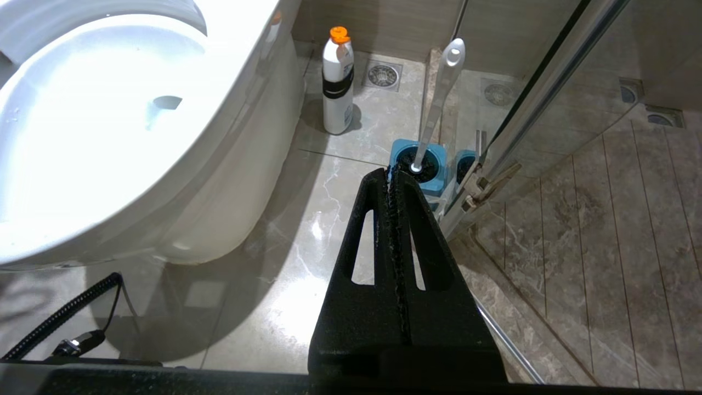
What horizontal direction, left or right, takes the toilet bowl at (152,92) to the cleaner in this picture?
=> right
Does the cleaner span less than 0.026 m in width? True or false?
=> False.
